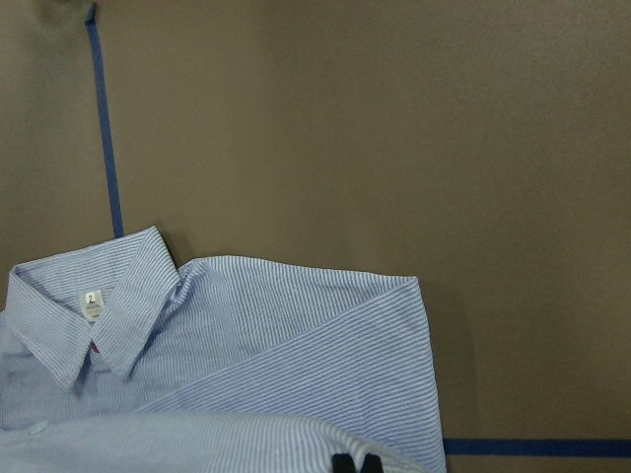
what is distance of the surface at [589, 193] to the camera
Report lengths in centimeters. Measured from the camera, the surface at [589, 193] is 24.5 cm away.
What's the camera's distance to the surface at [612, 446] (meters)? The surface at [612, 446] lies at roughly 0.241 m from the camera.
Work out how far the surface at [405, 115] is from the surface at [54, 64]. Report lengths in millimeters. As the crow flies, the surface at [405, 115] to the surface at [54, 64] is 310 mm.
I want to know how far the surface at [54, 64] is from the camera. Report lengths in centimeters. Looking through the camera, the surface at [54, 64] is about 39.1 cm away.
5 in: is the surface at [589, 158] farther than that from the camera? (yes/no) Yes
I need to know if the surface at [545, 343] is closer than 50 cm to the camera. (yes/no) Yes
